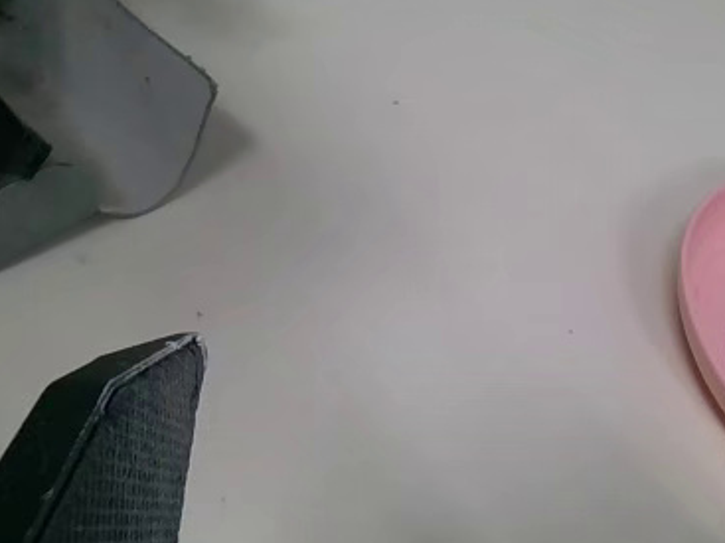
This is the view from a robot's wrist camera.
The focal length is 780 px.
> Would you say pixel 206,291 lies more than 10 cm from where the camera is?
yes
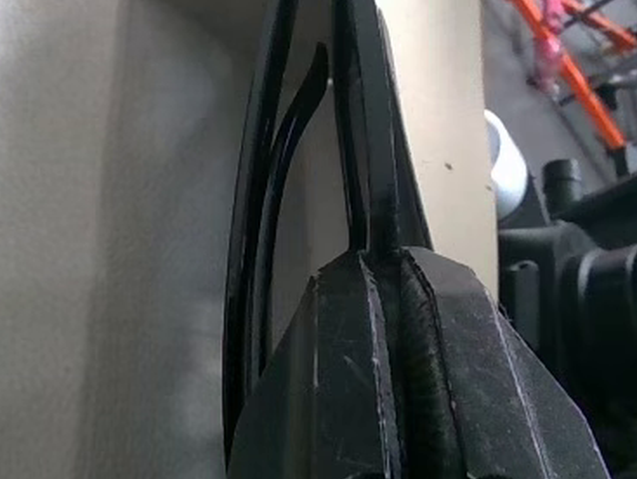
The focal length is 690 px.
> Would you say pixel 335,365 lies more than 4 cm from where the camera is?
yes
